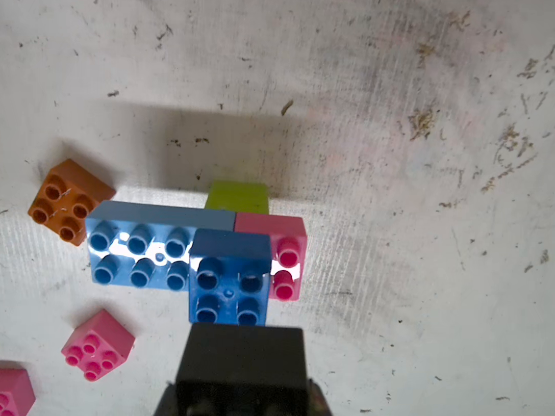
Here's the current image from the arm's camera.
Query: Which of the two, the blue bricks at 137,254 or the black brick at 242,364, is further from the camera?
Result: the blue bricks
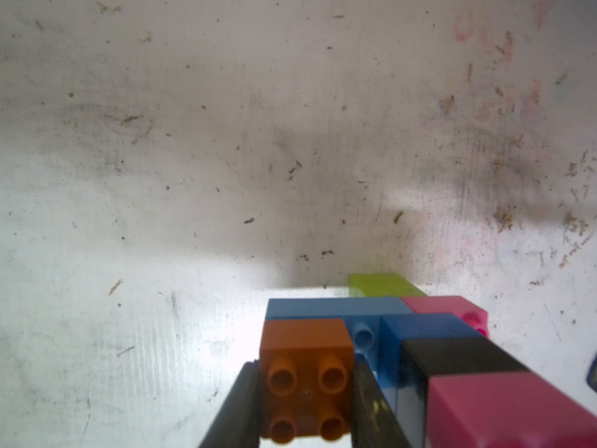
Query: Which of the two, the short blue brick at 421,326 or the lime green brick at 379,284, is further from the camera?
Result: the lime green brick
